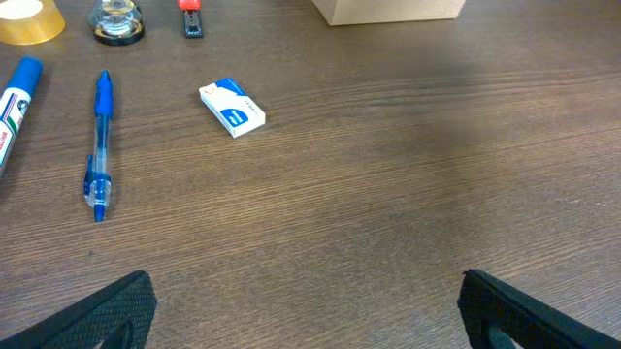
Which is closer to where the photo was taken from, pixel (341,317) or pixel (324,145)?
pixel (341,317)
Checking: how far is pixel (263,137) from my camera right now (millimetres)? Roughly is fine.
261 millimeters
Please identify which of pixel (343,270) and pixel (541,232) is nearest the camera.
pixel (343,270)
